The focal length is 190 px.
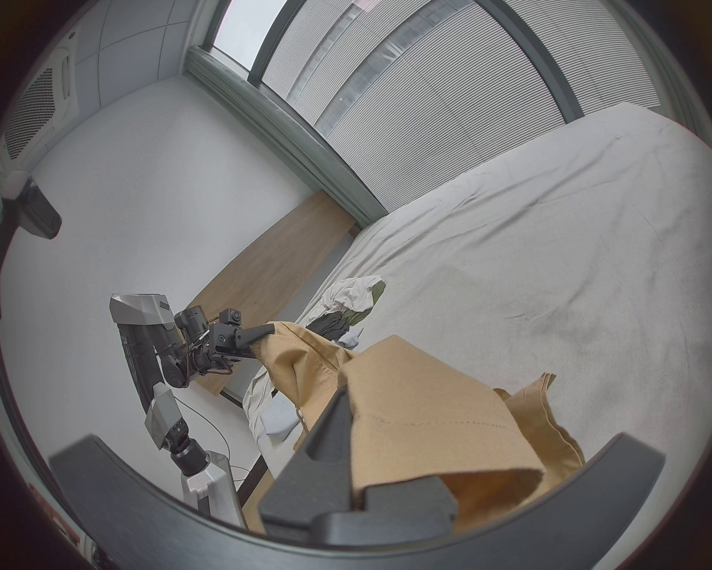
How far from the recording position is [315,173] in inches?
51.30

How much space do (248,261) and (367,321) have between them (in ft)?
2.717

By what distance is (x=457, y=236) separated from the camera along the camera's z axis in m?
0.500

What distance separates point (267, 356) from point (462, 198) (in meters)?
0.810

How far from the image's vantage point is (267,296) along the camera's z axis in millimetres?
1019

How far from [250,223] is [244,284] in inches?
16.92

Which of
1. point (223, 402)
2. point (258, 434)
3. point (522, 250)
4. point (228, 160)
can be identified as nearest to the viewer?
point (522, 250)

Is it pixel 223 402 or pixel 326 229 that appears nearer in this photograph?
pixel 223 402

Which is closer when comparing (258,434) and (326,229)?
(258,434)

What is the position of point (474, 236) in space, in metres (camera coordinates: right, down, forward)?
(0.312, -0.131, 0.445)

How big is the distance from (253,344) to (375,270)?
1.845 ft

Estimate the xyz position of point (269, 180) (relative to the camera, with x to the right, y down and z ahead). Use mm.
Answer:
(-645, -794, 1255)

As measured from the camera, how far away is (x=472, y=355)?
256 mm

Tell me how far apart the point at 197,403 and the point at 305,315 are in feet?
2.523

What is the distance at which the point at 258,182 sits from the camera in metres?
1.202

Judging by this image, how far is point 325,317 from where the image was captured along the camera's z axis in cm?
70.0

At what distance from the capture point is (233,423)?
0.805m

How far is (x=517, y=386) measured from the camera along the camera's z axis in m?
0.176

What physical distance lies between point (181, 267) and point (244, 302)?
414 millimetres

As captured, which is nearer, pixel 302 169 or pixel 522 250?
pixel 522 250

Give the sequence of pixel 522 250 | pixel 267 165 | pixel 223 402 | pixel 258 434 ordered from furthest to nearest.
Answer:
pixel 267 165
pixel 223 402
pixel 258 434
pixel 522 250

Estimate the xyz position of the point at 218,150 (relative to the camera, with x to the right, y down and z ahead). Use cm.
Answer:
(-100.0, -99.4, 103.6)

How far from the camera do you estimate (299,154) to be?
3.968 ft
